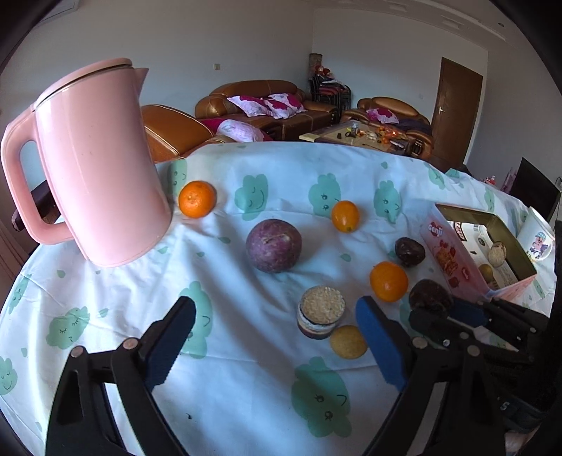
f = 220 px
Question: What is the depth value of the spot at (154, 79) (centimeters)?
Answer: About 144.8 cm.

Question: How far off is the spot at (102, 138) from whoever took this picture (centimeters)?
Answer: About 13.2 cm.

Question: Please compare the spot at (370, 146) and the spot at (100, 208) and say which is nearer to the camera.
Answer: The spot at (100, 208).

Question: So how far away from us is the spot at (233, 88) in this picture (centimeters)?
Answer: About 210.8 cm.

Question: Give me the range from the camera to the spot at (310, 177). I need it in centimeters.
Answer: About 27.1 cm.

Question: What's the distance from my viewpoint to the spot at (147, 226) (centimeters)?
Answer: About 21.4 cm.

